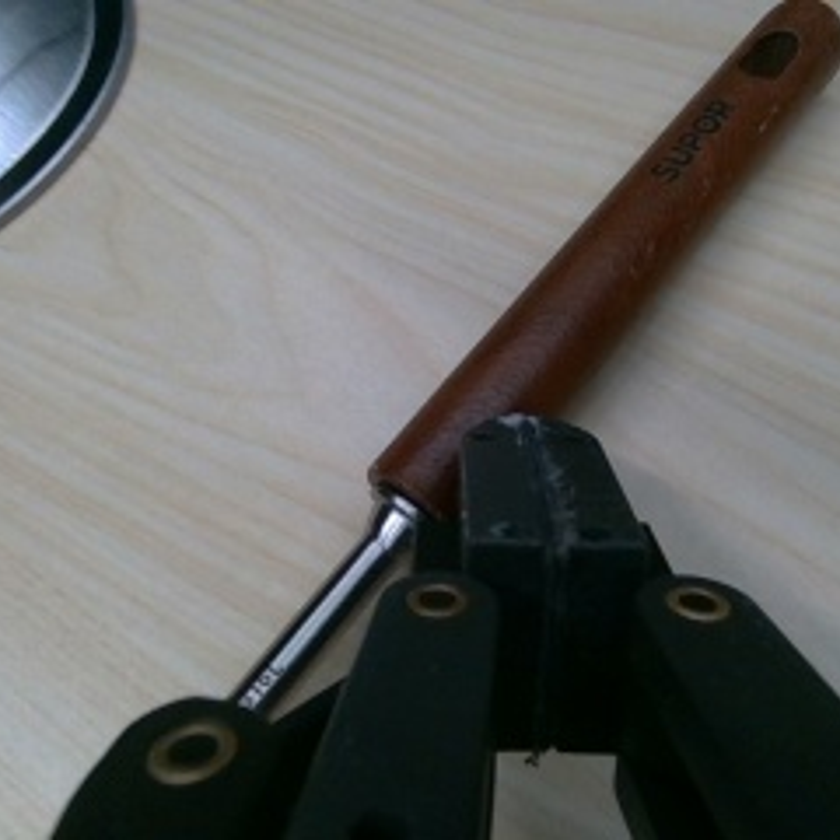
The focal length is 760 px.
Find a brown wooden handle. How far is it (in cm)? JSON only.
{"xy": [537, 355], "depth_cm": 9.7}
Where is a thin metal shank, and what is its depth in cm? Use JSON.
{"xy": [327, 610], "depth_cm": 11.4}
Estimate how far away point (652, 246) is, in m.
0.12
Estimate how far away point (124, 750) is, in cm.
5.6
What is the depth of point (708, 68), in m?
0.16
